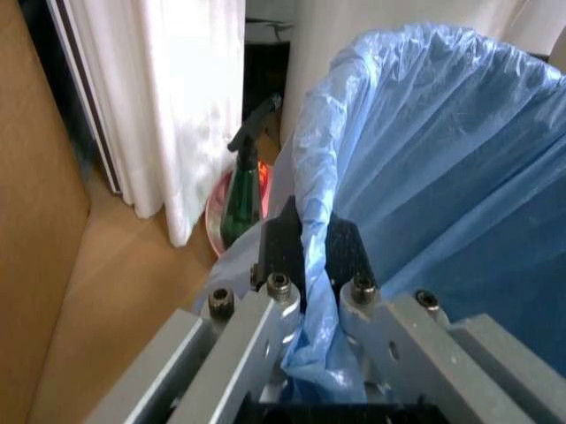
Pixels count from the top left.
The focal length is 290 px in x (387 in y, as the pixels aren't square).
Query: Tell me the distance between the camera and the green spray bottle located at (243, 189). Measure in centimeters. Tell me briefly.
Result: About 45.9 cm.
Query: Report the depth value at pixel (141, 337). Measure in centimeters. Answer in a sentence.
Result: It's 45.7 cm away.
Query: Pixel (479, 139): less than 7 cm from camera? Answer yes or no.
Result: No.
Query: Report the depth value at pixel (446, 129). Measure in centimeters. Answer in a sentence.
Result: Its depth is about 17.6 cm.
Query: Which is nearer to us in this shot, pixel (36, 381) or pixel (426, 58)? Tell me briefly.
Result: Going with pixel (426, 58).
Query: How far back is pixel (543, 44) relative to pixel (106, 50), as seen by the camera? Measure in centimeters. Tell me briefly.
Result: Around 65.1 cm deeper.
